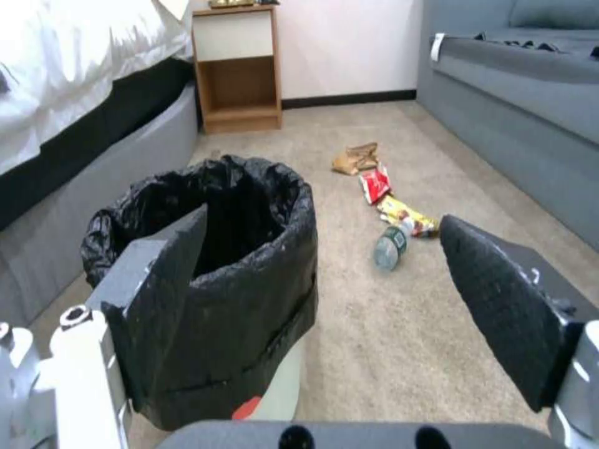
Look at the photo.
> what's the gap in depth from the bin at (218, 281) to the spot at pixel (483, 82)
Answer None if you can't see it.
32.2in more distance.
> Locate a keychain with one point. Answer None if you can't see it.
None
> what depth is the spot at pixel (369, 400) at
19.4in, roughly.
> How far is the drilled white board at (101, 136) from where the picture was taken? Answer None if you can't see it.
None
